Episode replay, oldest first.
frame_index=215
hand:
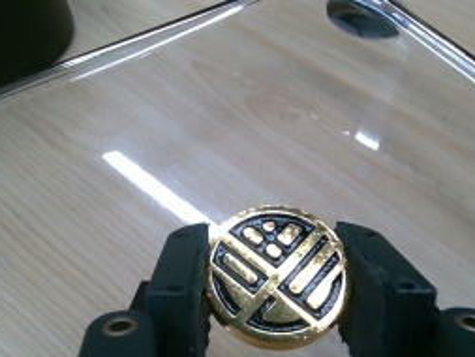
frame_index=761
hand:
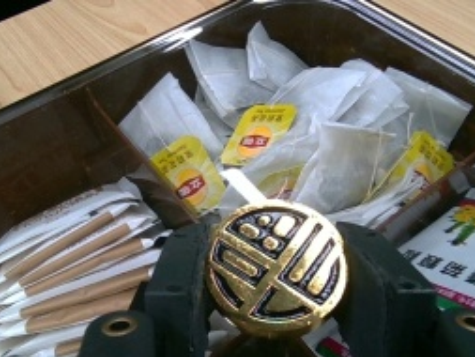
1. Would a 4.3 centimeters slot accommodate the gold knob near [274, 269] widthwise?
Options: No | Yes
Yes
